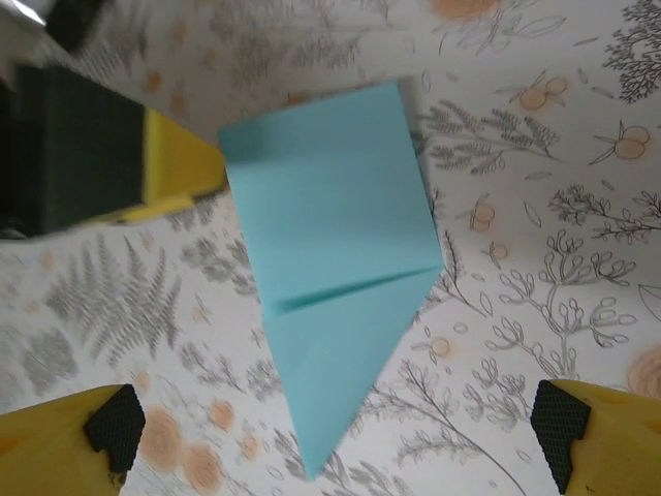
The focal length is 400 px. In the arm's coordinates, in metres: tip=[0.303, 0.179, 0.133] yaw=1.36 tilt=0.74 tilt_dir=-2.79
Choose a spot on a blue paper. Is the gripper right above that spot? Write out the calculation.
Blue paper: pixel (336, 221)
Where the gripper would land: (441, 354)
Offset right in the picture ~ -0.049 m
Offset up in the picture ~ 0.070 m
Picture right, in the arm's axes = (cos(yaw), sin(yaw)) = (cos(1.36), sin(1.36)) = (0.209, 0.978)
Picture up, in the arm's axes = (-sin(yaw), cos(yaw)) = (-0.978, 0.209)
Move = offset right * picture right + offset up * picture up = -0.049 * (0.209, 0.978) + 0.070 * (-0.978, 0.209) = (-0.079, -0.033) m
New position = tip + move = (0.303, 0.179) + (-0.079, -0.033) = (0.224, 0.146) m
Length of the move = sqrt((-0.079)**2 + (-0.033)**2) = 0.086 m
Lined up (within 0.02 m)? 0.086 >= 0.02, so no
